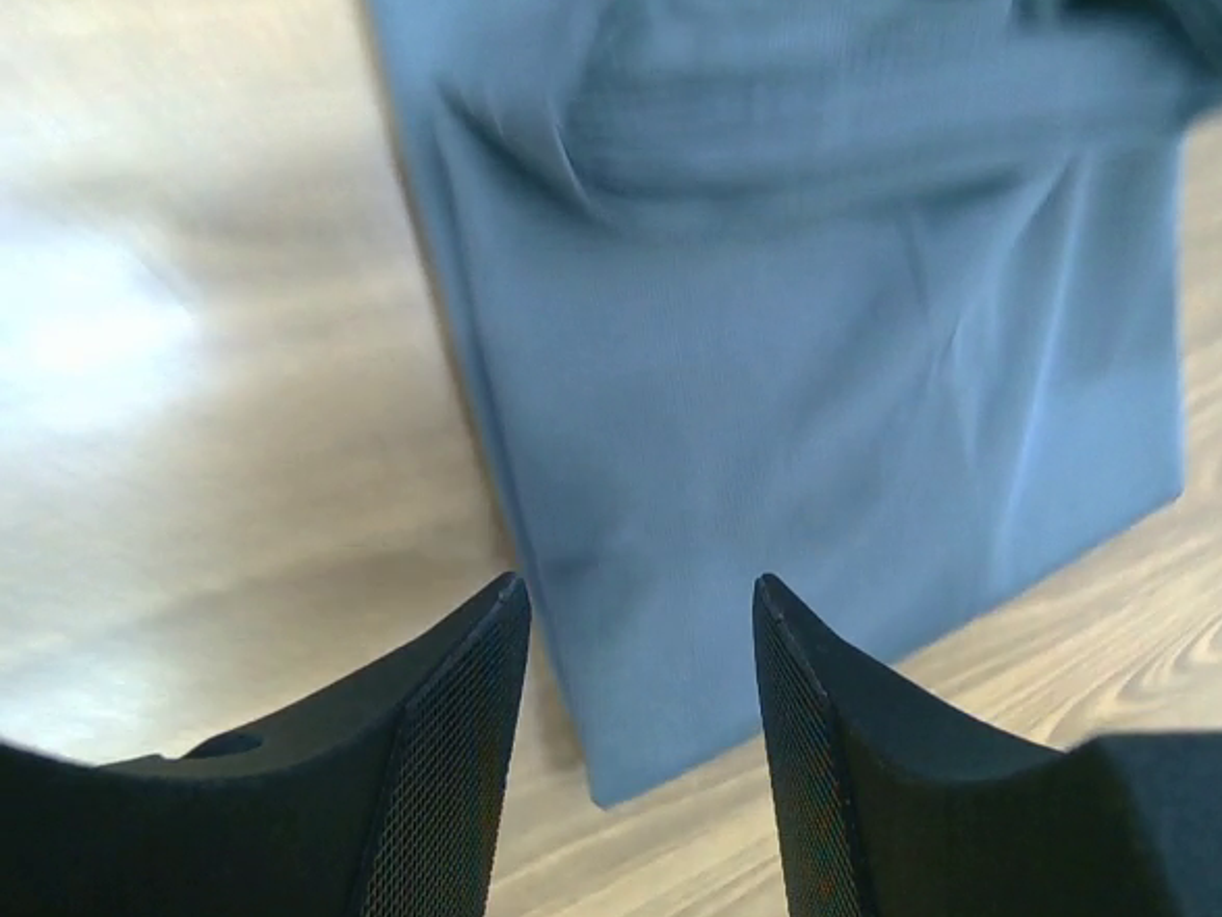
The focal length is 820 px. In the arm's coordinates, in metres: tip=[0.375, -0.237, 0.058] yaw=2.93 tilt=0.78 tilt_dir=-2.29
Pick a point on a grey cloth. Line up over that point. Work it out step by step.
Grey cloth: pixel (805, 260)
Where the gripper would land: (562, 537)
Error right in the image: about 0.063 m
Error up in the image: about 0.063 m
Image right, in the arm's axes = (cos(yaw), sin(yaw)) = (cos(2.93), sin(2.93)) = (-0.978, 0.210)
Image up, in the arm's axes = (-sin(yaw), cos(yaw)) = (-0.210, -0.978)
Move = error right * image right + error up * image up = 0.063 * (-0.978, 0.210) + 0.063 * (-0.210, -0.978) = (-0.075, -0.048) m
Target = tip + move = (0.375, -0.237) + (-0.075, -0.048) = (0.300, -0.285) m
Length of the move = sqrt((-0.075)^2 + (-0.048)^2) = 0.089 m
Lined up to begin with (within 0.02 m)? 0.089 >= 0.02, so no
